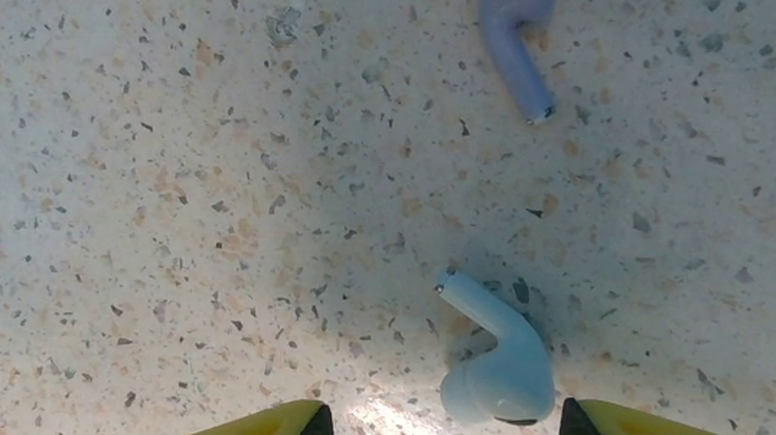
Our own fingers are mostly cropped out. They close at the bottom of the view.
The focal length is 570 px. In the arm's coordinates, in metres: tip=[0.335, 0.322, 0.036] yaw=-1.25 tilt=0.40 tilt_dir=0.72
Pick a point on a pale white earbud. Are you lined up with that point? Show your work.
Pale white earbud: pixel (496, 363)
Spot straight below the gripper: (460, 386)
Gap right in the picture ≈ 0.007 m
Gap up in the picture ≈ 0.006 m
Picture right, in the arm's axes = (cos(yaw), sin(yaw)) = (cos(-1.25), sin(-1.25)) = (0.315, -0.949)
Picture up, in the arm's axes = (-sin(yaw), cos(yaw)) = (0.949, 0.315)
Move = gap right · picture right + gap up · picture up = 0.007 · (0.315, -0.949) + 0.006 · (0.949, 0.315) = (0.008, -0.005) m
Goal = tip + move = (0.335, 0.322) + (0.008, -0.005) = (0.343, 0.317) m
Length of the move = √(0.008² + (-0.005)²) = 0.009 m
Lined up (within 0.02 m)? 0.009 < 0.02, so yes
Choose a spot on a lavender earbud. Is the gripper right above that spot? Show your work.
Lavender earbud: pixel (515, 19)
Spot straight below the gripper: (460, 386)
Gap right in the picture ≈ 0.010 m
Gap up in the picture ≈ 0.069 m
Picture right, in the arm's axes = (cos(yaw), sin(yaw)) = (cos(-1.25), sin(-1.25)) = (0.315, -0.949)
Picture up, in the arm's axes = (-sin(yaw), cos(yaw)) = (0.949, 0.315)
Move = gap right · picture right + gap up · picture up = 0.010 · (0.315, -0.949) + 0.069 · (0.949, 0.315) = (0.069, 0.012) m
Goal = tip + move = (0.335, 0.322) + (0.069, 0.012) = (0.404, 0.334) m
Length of the move = √(0.069² + 0.012²) = 0.070 m
Lined up (within 0.02 m)? 0.070 ≥ 0.02, so no
